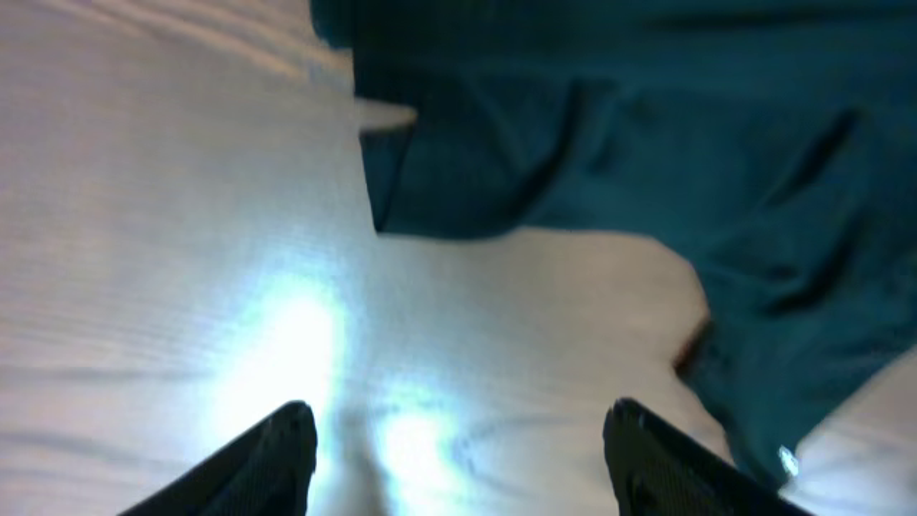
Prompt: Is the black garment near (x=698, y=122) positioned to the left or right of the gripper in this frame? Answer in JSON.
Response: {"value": "right"}

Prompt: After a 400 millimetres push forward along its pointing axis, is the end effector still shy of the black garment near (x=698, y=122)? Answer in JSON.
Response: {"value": false}

